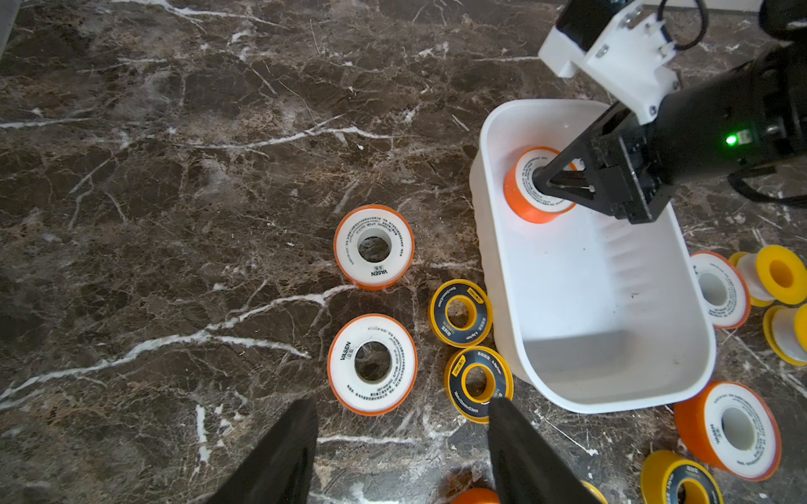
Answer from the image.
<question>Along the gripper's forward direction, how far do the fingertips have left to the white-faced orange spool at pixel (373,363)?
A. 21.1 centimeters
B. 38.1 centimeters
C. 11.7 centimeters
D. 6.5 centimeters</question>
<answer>C</answer>
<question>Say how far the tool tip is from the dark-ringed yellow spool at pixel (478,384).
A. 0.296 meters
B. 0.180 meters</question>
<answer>B</answer>
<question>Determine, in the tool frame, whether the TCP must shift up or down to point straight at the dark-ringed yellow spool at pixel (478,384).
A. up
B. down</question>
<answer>B</answer>
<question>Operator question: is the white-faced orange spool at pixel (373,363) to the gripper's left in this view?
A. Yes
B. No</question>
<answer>A</answer>
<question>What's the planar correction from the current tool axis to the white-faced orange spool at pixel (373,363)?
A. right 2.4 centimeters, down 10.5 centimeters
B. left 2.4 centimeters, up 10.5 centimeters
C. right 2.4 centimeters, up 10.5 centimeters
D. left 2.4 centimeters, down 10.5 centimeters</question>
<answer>D</answer>
